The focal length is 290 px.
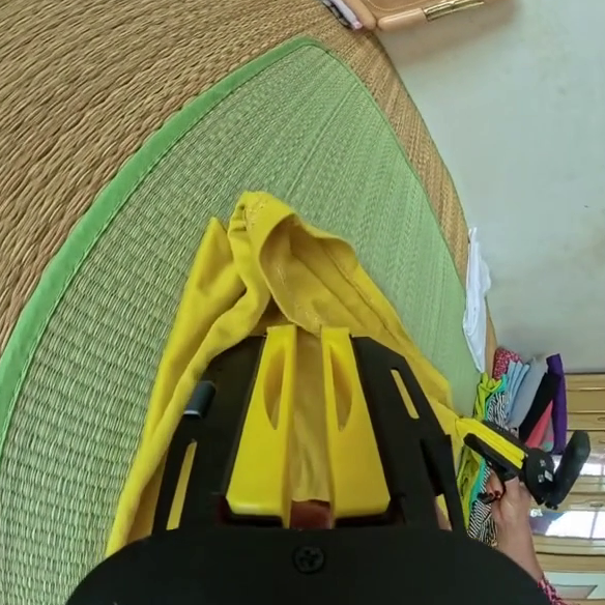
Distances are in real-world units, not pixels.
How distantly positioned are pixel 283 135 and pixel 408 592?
0.352 m

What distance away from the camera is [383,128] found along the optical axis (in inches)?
20.05

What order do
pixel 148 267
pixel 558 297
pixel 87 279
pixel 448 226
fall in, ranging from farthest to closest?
pixel 558 297 → pixel 448 226 → pixel 148 267 → pixel 87 279

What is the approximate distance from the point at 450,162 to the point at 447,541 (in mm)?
1088

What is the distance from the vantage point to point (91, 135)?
15.1 cm

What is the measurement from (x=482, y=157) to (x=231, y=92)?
0.906 meters

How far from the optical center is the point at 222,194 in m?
0.228

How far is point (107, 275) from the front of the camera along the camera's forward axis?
15.5 cm

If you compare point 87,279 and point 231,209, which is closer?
point 87,279

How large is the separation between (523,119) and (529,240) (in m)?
0.541

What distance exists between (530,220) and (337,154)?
0.995 m

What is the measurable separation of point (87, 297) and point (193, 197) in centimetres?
10.6

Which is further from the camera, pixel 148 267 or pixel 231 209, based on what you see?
pixel 231 209

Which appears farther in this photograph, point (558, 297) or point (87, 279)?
point (558, 297)

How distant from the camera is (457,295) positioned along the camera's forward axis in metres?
0.817

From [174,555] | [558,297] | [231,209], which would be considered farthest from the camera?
[558,297]

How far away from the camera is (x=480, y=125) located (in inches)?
27.91

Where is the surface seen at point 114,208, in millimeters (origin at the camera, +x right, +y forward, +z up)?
(-119, 161, 63)

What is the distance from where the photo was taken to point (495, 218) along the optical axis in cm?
97.1

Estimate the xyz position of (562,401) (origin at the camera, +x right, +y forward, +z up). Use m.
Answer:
(1.582, 1.262, -0.547)

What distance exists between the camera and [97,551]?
109mm

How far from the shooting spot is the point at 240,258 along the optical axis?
0.205 m

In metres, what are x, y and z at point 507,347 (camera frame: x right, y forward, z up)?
(1.401, 1.679, -0.272)
